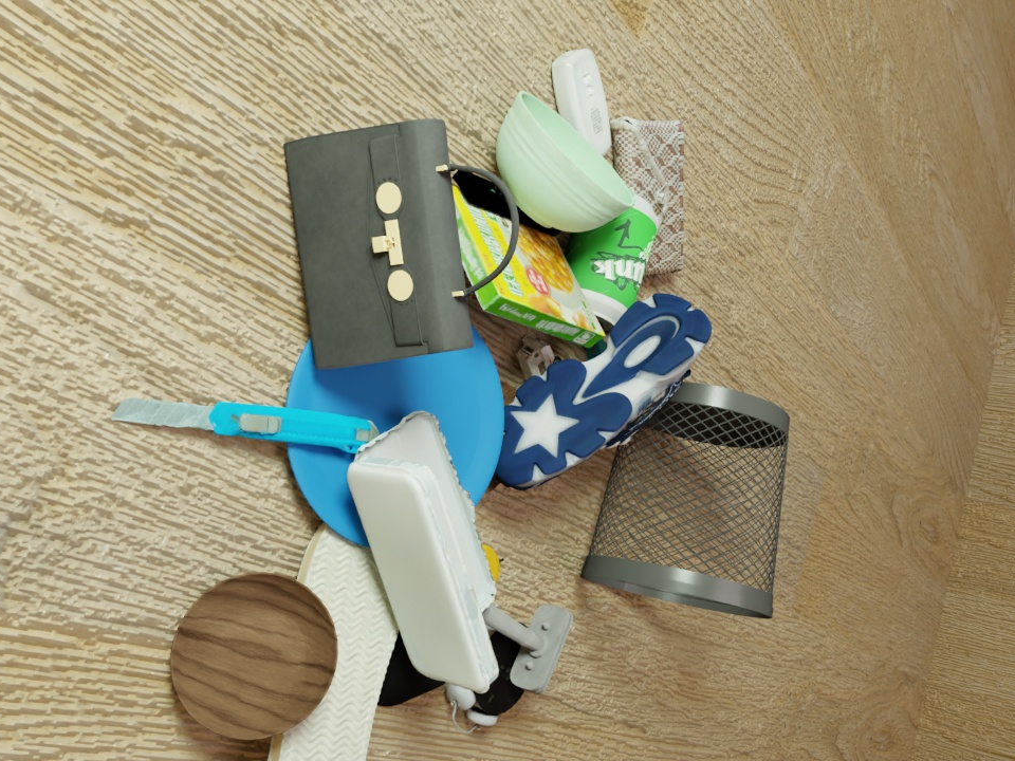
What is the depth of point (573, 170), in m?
0.889
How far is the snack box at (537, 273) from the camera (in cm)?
91.1
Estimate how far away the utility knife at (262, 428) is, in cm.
73.2
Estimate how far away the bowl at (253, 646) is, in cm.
72.9
